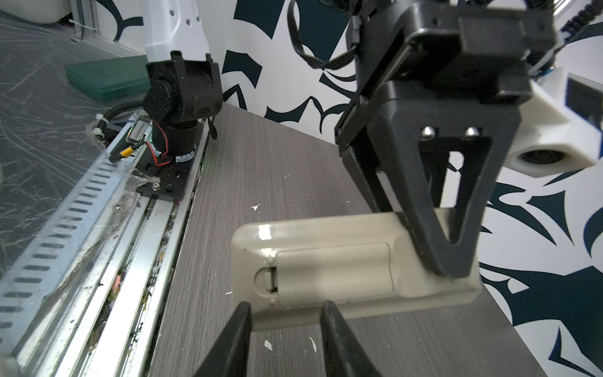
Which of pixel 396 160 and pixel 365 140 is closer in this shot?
pixel 396 160

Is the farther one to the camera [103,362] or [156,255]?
[156,255]

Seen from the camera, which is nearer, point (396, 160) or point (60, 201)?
point (396, 160)

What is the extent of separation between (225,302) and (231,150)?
11.16 inches

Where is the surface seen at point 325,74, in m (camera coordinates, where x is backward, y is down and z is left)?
(-0.622, -0.320, -0.111)

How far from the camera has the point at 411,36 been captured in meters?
0.084

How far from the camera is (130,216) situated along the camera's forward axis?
269 mm

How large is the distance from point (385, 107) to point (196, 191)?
31.3 centimetres

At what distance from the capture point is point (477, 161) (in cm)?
10.5

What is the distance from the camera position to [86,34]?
47.6 cm

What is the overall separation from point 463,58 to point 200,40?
291 mm

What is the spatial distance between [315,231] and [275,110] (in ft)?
2.054

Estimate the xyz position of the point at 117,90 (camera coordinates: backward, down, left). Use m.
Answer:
(-0.375, -0.167, 0.302)

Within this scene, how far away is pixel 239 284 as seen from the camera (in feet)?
0.320

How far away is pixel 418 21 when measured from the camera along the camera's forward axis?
82mm

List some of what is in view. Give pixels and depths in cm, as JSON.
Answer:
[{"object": "smooth beige remote", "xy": [326, 271], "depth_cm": 9.9}]

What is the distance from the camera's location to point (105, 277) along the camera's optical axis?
219 millimetres

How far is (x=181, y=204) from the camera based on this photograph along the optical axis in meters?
0.313
